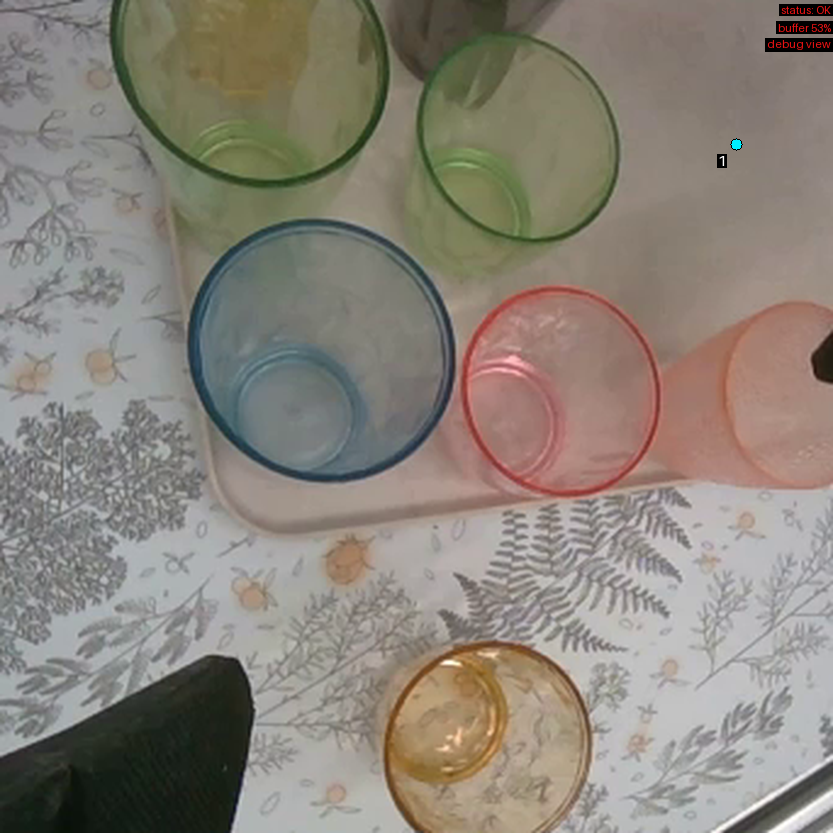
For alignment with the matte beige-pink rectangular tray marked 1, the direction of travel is right.
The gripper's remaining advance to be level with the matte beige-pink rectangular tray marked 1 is 414 millimetres.
